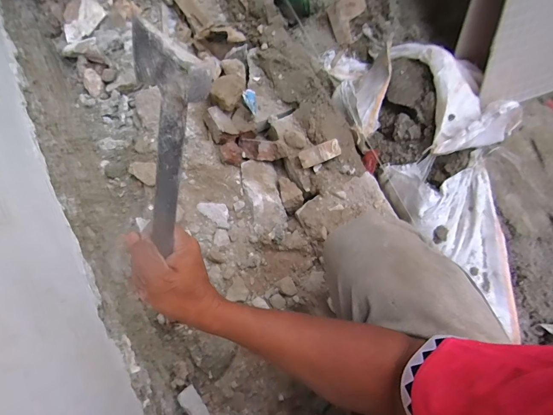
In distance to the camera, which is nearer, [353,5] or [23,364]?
[23,364]

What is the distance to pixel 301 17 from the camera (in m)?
0.990

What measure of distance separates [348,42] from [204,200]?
601 millimetres

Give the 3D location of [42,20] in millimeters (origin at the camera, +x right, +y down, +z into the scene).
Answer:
(-594, -475, 843)

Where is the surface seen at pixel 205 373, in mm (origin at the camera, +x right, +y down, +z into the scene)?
(-137, 322, 646)

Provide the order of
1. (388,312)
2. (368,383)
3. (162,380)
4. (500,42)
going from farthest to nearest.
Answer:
(500,42) → (162,380) → (388,312) → (368,383)

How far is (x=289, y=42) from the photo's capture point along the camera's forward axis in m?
0.827

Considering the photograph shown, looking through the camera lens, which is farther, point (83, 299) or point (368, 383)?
point (83, 299)

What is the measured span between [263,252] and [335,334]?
39.0 centimetres

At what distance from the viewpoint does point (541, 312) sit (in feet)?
2.426

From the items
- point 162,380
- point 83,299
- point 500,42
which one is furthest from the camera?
point 500,42

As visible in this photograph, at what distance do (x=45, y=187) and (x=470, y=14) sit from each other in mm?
933

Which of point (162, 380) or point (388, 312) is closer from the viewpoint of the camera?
point (388, 312)

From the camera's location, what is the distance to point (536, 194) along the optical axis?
0.752 metres

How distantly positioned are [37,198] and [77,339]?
218 mm

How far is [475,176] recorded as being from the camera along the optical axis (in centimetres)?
73.2

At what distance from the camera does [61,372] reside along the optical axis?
1.295 feet

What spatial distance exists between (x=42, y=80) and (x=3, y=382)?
0.676 meters

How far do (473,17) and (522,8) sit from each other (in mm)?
93

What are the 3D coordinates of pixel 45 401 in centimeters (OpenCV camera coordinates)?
(-24.7, 20.8, 35.5)

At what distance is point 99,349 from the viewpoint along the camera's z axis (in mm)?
484

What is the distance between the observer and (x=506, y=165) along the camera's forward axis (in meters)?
0.756

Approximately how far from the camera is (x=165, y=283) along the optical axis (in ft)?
1.074
